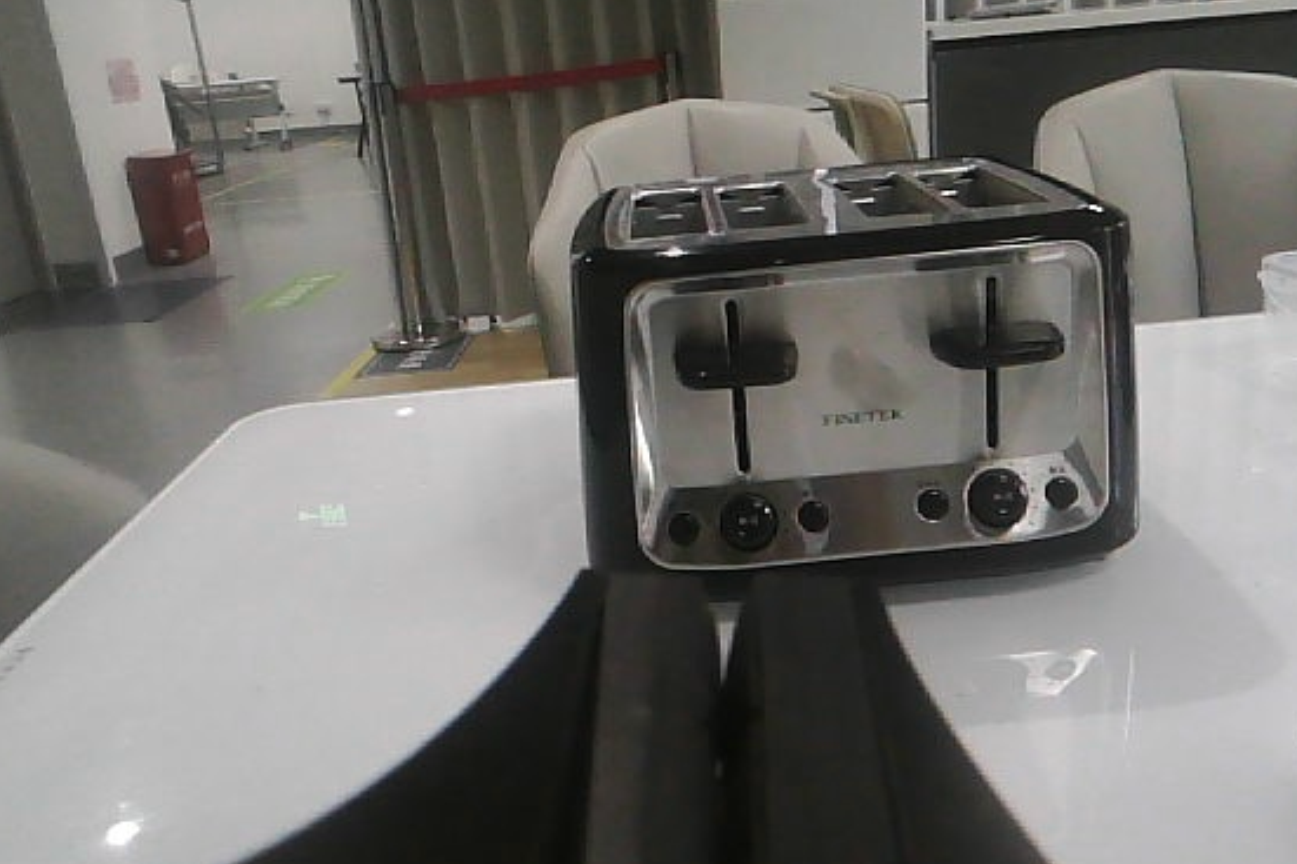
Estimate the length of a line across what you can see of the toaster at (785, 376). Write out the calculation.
Real size: about 24.9 cm
Edge pixels: (577, 387), (1131, 358)
Apparent size = sqrt((1131 - 577)^2 + (387 - 358)^2) = 555 px
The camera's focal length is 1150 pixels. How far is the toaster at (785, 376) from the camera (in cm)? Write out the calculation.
Distance from the camera = focal length * real size / apparent size = 1150 * 24.9 / 555 = 51.6 cm
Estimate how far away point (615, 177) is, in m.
1.470
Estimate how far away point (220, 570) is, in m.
0.636
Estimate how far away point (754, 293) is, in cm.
50.1
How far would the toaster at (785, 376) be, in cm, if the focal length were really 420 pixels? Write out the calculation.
Distance from the camera = focal length * real size / apparent size = 420 * 24.9 / 555 = 18.8 cm
